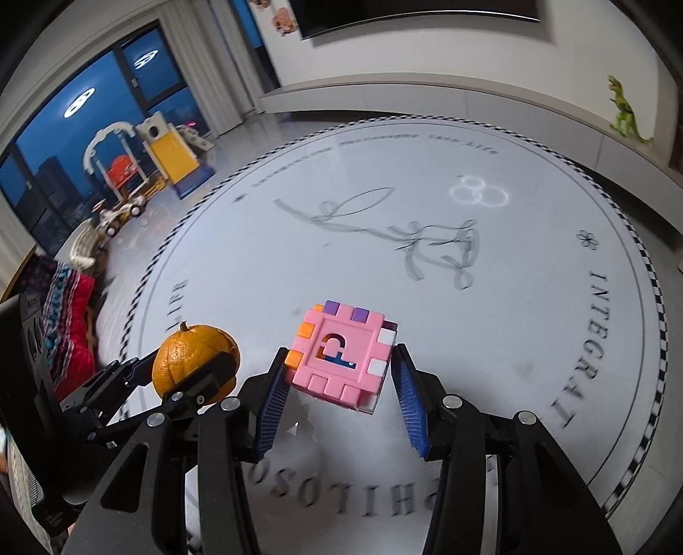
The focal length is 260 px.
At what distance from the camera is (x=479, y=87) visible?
0.797 meters

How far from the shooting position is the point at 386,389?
0.181 m

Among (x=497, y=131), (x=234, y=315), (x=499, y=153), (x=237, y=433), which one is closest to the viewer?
(x=237, y=433)

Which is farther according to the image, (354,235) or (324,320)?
(354,235)

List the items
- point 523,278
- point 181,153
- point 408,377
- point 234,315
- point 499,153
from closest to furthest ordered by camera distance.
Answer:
point 408,377, point 523,278, point 234,315, point 499,153, point 181,153

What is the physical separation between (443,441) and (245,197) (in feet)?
1.490

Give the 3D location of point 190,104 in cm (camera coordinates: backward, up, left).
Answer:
(-231.6, 234.7, 195.9)

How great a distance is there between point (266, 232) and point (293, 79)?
2384 millimetres

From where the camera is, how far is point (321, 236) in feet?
0.985

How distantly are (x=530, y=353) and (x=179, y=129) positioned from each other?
3.157 m

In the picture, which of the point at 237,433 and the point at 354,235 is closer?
the point at 237,433

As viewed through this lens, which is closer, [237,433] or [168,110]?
[237,433]

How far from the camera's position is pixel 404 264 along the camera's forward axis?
0.246 m

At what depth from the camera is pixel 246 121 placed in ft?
9.459

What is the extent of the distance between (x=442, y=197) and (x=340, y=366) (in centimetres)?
27.0

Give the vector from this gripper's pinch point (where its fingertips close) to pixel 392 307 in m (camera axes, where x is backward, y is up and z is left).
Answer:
(-0.093, 0.020, -0.041)

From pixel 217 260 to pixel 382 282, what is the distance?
228 mm

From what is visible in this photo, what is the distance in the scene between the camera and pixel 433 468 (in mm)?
137

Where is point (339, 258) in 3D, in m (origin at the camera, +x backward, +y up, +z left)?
(-0.272, 0.030, 0.004)

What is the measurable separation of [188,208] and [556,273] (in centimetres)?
191.3

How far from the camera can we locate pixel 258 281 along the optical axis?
0.923ft

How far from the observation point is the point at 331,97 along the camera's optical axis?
1.416 m

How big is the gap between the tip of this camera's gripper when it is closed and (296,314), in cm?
12.3

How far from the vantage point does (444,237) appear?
0.255 meters

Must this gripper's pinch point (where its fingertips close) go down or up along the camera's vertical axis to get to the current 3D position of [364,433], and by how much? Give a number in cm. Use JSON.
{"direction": "down", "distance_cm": 6.6}

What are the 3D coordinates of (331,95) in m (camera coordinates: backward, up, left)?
(-1.401, 1.279, 0.074)

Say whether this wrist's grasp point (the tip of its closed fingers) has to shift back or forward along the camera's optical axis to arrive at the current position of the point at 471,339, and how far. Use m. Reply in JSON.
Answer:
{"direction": "forward", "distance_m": 0.056}
